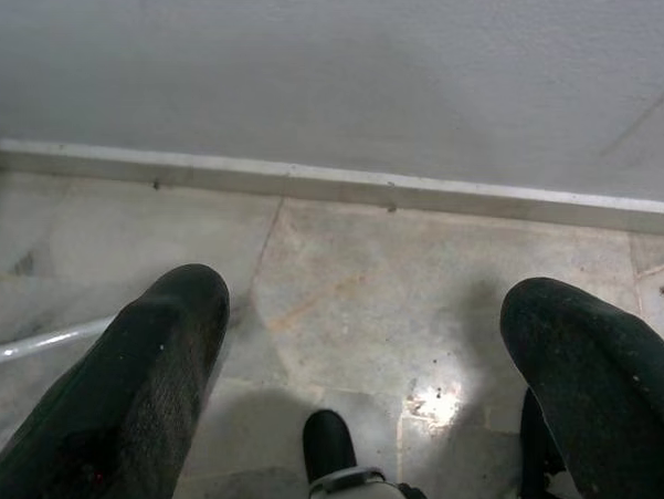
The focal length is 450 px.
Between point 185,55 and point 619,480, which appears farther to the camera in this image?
point 185,55

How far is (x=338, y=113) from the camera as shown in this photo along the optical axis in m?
0.50

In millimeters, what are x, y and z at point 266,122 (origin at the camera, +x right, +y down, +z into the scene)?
(-78, -152, 540)

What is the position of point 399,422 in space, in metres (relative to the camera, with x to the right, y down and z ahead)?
(0.098, 0.250, 0.643)

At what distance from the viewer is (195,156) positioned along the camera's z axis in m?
0.66

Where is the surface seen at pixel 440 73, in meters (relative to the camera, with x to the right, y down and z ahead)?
(0.101, -0.164, 0.418)

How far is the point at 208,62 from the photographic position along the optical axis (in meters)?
0.44

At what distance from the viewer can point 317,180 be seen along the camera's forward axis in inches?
25.94

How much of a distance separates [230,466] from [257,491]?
53mm

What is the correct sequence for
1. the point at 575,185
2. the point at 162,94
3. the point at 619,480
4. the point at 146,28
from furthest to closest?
the point at 575,185, the point at 162,94, the point at 146,28, the point at 619,480

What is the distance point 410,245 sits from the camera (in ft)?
2.32

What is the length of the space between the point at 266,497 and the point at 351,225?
0.42 m

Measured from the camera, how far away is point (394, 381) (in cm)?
65.8

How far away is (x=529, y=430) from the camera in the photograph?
0.61m

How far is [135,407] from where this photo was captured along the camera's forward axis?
0.06m

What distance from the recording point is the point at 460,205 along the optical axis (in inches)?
26.80

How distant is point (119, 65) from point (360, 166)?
12.34 inches

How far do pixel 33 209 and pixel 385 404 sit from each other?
670 mm

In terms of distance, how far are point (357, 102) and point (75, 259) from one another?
54.5 centimetres

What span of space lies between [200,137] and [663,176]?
593mm

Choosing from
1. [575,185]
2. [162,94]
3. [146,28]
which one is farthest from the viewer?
[575,185]

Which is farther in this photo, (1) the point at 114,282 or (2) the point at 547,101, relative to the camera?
(1) the point at 114,282

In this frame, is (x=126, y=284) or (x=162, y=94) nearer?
(x=162, y=94)
